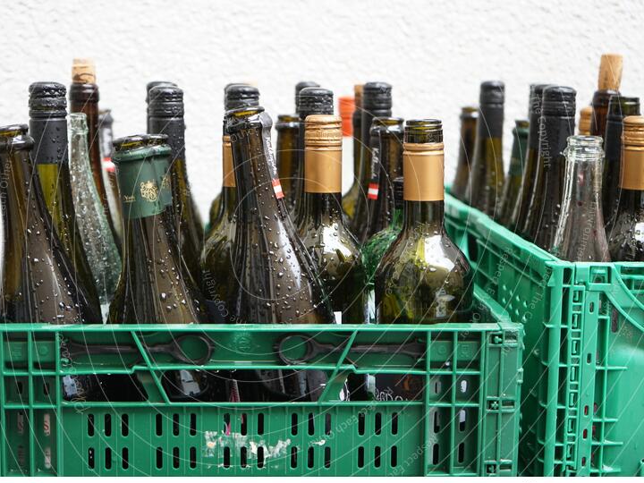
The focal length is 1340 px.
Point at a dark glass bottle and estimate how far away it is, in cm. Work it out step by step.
Pixel: (272, 252)
Endpoints: (242, 110), (299, 397)
Apparent span = sqrt((299 - 242)^2 + (397 - 110)^2) = 293 px
True span ≈ 22.5 cm
Distance = focal length * true span / apparent span = 1340 * 22.5 / 293 = 102.9 cm
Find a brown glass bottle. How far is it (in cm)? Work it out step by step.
Pixel: (59, 176)
Endpoints: (39, 81), (93, 312)
Apparent span = sqrt((93 - 39)^2 + (312 - 81)^2) = 237 px
True span ≈ 18.8 cm
Distance = focal length * true span / apparent span = 1340 * 18.8 / 237 = 106.3 cm
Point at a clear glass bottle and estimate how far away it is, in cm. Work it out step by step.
Pixel: (91, 214)
Endpoints: (72, 114), (109, 301)
Apparent span = sqrt((109 - 72)^2 + (301 - 114)^2) = 191 px
True span ≈ 17.6 cm
Distance = focal length * true span / apparent span = 1340 * 17.6 / 191 = 123.5 cm
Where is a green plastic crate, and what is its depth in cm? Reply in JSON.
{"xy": [254, 434], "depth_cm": 95.9}
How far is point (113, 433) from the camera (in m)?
0.959
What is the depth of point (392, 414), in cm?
96.1
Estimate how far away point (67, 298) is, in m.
1.049
